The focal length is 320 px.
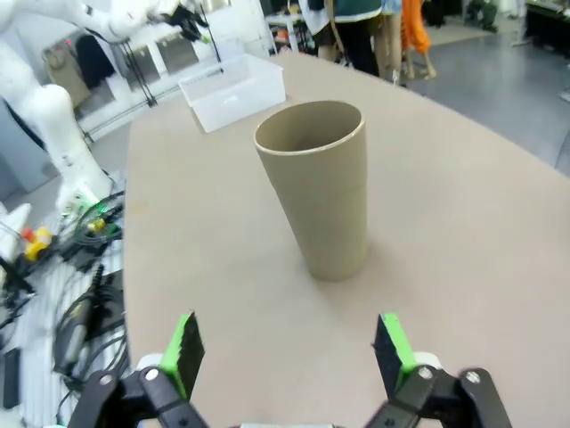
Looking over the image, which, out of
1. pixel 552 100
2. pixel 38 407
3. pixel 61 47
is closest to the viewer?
pixel 38 407

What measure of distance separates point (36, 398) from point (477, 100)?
294.7 centimetres

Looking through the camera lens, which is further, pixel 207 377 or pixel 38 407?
pixel 38 407

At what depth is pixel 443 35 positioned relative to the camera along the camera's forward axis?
346.2cm

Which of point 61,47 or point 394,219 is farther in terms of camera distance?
point 61,47

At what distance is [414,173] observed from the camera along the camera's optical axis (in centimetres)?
40.5

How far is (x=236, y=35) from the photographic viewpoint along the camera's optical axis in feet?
11.116

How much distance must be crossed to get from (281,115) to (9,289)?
2.777ft

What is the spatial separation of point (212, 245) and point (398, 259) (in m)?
0.225

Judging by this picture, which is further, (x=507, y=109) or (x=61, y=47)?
(x=61, y=47)

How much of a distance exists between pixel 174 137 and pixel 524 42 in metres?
4.723

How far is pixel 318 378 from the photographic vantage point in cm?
25.3

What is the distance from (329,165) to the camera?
0.685ft

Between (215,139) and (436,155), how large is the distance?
0.415 meters

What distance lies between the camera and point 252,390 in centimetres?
25.8

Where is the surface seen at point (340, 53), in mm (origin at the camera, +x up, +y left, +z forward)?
(1438, -445, 2402)

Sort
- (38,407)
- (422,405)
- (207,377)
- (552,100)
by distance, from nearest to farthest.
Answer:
(422,405), (207,377), (38,407), (552,100)

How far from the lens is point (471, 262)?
29.0 cm

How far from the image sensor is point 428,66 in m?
2.516

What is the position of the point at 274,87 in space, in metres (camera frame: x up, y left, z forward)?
(0.291, 0.025, 0.634)

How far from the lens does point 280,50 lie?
3.021 metres

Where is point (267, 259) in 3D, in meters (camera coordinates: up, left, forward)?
(-0.036, 0.022, 0.364)

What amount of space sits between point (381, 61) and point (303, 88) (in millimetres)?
1827
